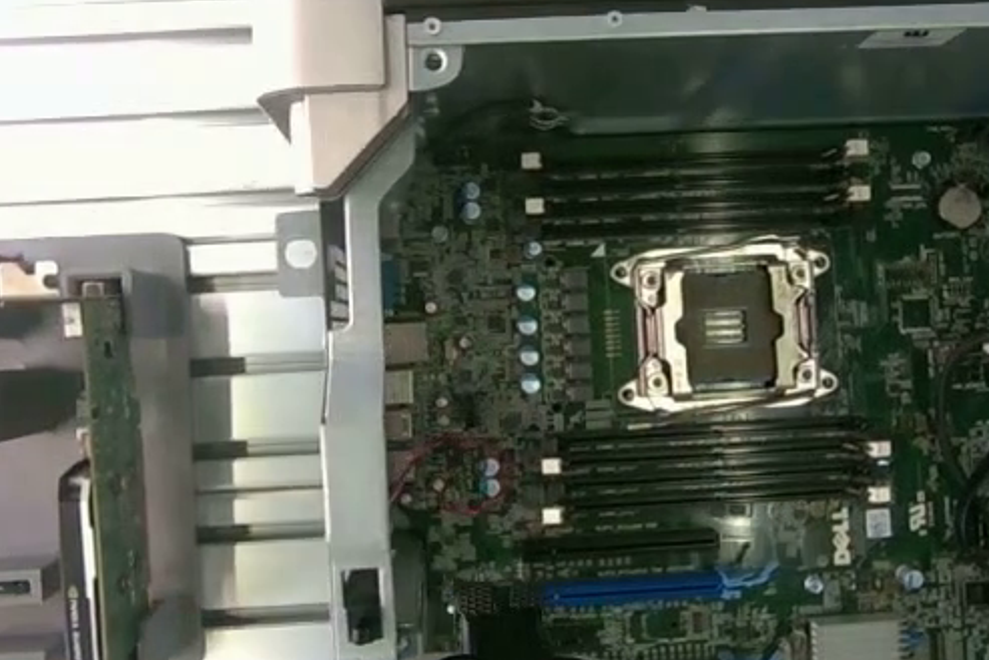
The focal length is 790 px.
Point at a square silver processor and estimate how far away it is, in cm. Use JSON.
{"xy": [727, 319], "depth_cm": 36.3}
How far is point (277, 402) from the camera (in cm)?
37.7
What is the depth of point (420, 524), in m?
0.36
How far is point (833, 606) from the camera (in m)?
0.36
